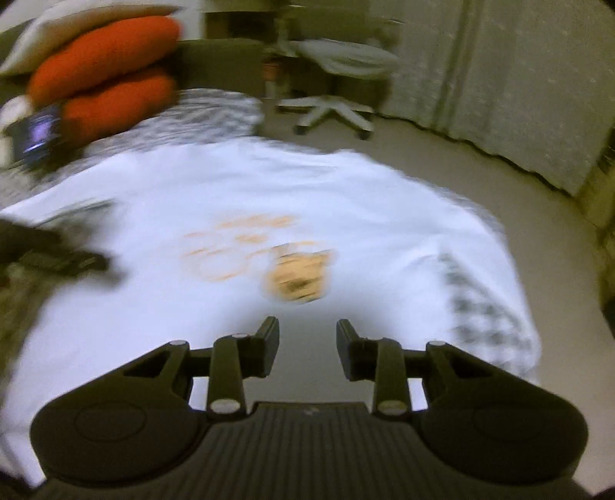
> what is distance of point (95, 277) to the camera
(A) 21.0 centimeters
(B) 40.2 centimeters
(A)
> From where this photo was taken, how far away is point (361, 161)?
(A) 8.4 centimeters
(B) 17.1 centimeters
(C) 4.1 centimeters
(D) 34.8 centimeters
(D)
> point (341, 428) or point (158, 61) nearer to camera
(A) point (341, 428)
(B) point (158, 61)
(A)
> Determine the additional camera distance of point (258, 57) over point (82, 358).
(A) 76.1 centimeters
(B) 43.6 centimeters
(B)
